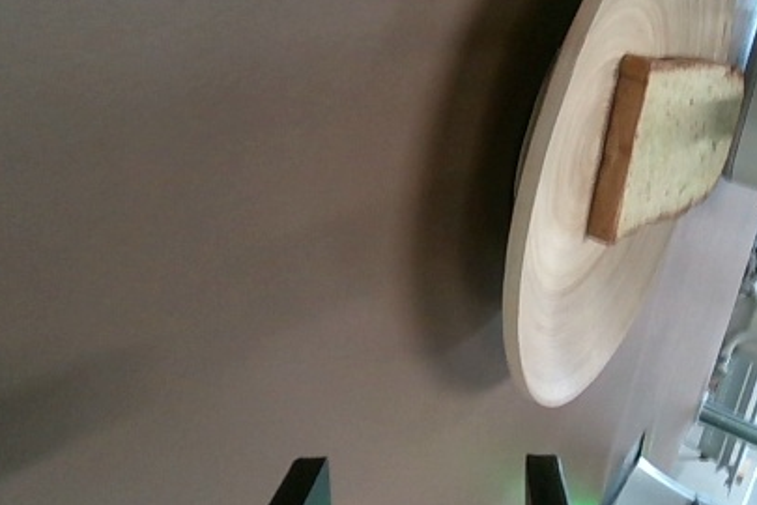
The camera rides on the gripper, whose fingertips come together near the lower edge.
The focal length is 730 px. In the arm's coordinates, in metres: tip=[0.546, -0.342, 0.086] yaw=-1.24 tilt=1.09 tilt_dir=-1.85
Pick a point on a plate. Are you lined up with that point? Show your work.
Plate: pixel (584, 270)
Spot straight below the gripper: (151, 337)
Error right in the picture ~ 0.270 m
Error up in the picture ~ -0.158 m, ignoring height (the point only appears above the landing spot because of the viewpoint)
Picture right, in the arm's axes = (cos(yaw), sin(yaw)) = (cos(-1.24), sin(-1.24)) = (0.325, -0.946)
Picture up, in the arm's axes = (-sin(yaw), cos(yaw)) = (0.946, 0.325)
Move = error right * picture right + error up * picture up = 0.270 * (0.325, -0.946) + (-0.158) * (0.946, 0.325) = (-0.062, -0.307) m
Goal = tip + move = (0.546, -0.342) + (-0.062, -0.307) = (0.484, -0.649) m
Distance to move = sqrt((-0.062)**2 + (-0.307)**2) = 0.313 m
Lined up (within 0.02 m)? 0.313 >= 0.02, so no
